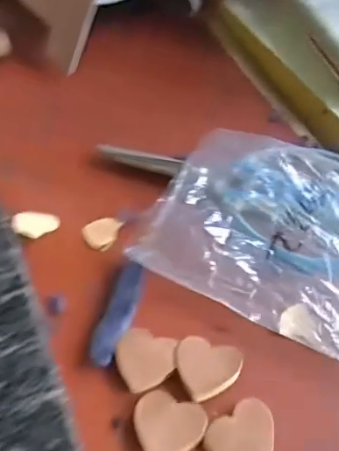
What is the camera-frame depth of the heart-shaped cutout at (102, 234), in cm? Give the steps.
Edge pixels: (81, 229), (120, 229)
Actual size across the view ≈ 2.5 cm
Apparent size = 120 − 81 = 39 px
Focal length ≈ 500 px
Distance from the camera = focal length × actual size / apparent size = 500 × 2.5 / 39 = 32.1 cm
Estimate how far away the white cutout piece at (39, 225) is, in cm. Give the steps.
Edge pixels: (11, 219), (59, 226)
Actual size across the view ≈ 3.1 cm
Apparent size = √((59 − 11)² + (226 − 219)²) = 49 px
Distance from the camera = focal length × actual size / apparent size = 500 × 3.1 / 49 = 31.6 cm
